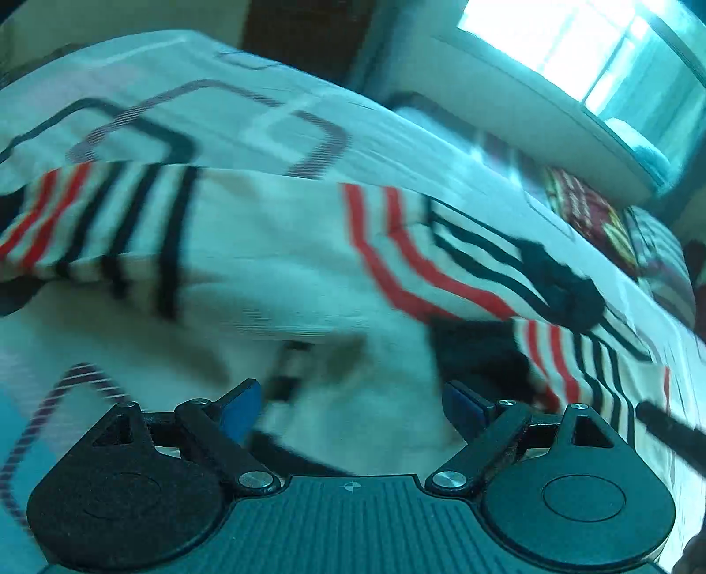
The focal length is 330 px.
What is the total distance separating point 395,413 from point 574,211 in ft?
4.246

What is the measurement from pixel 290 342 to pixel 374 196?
0.533 feet

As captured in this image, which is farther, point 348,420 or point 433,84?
point 433,84

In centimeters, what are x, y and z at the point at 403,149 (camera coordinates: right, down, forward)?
(6.7, -20.4, 38.3)

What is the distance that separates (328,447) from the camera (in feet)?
0.547

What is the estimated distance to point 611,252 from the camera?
103.7cm

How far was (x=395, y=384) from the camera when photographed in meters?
0.193

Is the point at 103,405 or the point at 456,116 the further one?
the point at 456,116

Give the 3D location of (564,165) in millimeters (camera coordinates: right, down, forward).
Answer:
(1209, -815, 1451)

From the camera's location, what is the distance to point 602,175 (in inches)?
53.91

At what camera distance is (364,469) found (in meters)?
0.165

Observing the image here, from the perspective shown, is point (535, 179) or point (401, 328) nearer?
point (401, 328)

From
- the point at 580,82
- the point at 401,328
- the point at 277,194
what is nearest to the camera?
the point at 401,328

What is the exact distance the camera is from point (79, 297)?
163 mm

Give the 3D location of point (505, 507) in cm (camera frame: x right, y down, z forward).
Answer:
(3.0, 3.8, 5.0)

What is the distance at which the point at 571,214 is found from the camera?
1.045 m

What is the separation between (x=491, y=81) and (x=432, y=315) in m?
1.768

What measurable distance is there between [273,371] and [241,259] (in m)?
0.078

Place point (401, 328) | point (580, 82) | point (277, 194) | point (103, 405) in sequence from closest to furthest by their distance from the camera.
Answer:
point (103, 405)
point (401, 328)
point (277, 194)
point (580, 82)

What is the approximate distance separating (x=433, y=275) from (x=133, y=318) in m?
0.217

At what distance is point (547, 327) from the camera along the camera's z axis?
0.850ft

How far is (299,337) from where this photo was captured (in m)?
0.191

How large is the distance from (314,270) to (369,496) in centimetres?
17.6
